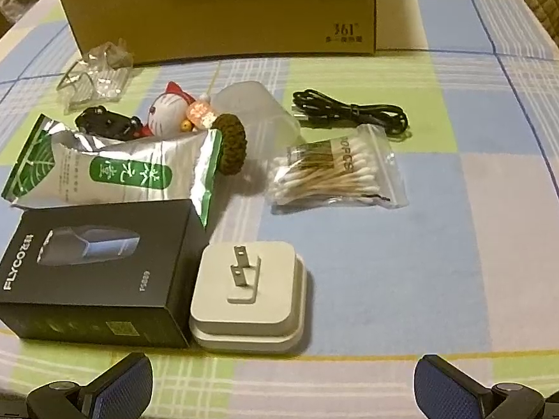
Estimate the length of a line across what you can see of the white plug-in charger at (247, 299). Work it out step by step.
Physical size ≈ 6.0 cm
Edges: (246, 351), (250, 242)
Size in pixels = √((250 - 246)² + (351 - 242)²) = 109 px
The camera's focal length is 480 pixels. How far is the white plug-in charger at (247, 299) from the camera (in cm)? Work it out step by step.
Distance from the camera = focal length × physical size / size in pixels = 480 × 6.0 / 109 = 26.4 cm
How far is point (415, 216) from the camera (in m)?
0.32
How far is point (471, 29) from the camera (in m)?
0.49
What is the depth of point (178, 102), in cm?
37.0
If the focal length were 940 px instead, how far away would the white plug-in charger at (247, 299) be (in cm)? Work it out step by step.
Distance from the camera = focal length × physical size / size in pixels = 940 × 6.0 / 109 = 51.7 cm
